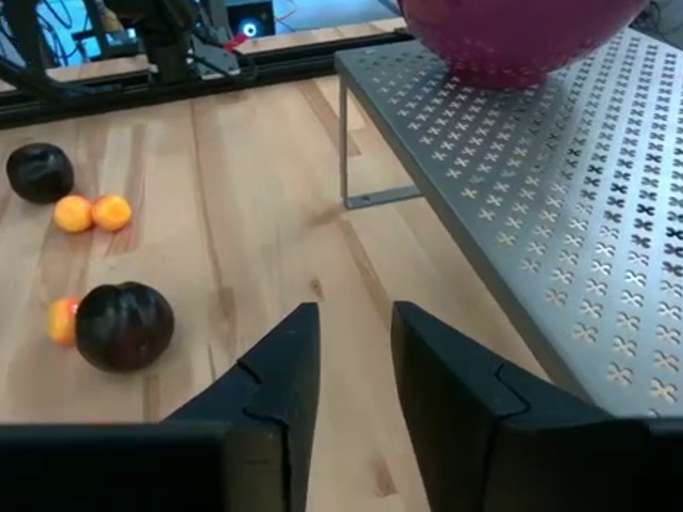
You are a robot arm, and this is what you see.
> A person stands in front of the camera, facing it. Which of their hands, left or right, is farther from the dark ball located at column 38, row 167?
Left
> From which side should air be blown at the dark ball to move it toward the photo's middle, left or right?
Left
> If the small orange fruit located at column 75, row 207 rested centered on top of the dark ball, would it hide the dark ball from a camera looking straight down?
No
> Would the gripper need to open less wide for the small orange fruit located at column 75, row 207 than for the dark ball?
Yes
